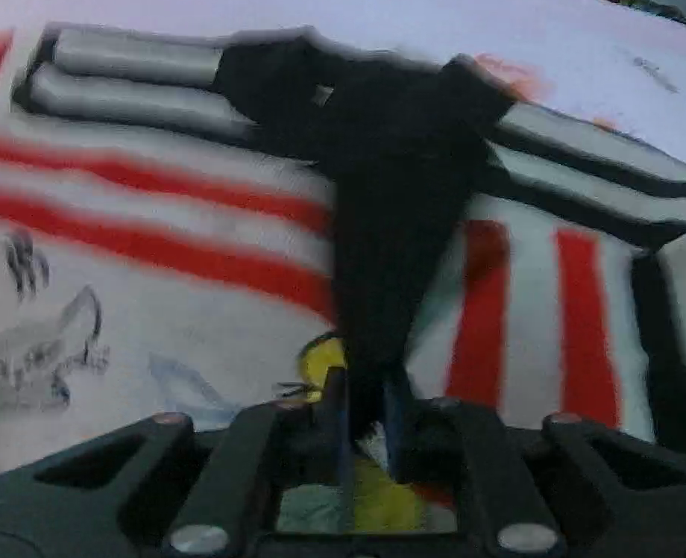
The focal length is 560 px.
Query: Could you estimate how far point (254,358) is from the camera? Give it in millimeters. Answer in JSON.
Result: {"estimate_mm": 170}
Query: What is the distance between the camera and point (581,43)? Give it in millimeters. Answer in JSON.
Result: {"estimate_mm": 355}
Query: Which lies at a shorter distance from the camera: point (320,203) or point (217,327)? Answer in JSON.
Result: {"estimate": "point (217,327)"}
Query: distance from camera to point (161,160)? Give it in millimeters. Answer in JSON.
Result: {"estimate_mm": 231}
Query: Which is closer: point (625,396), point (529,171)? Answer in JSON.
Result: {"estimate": "point (625,396)"}
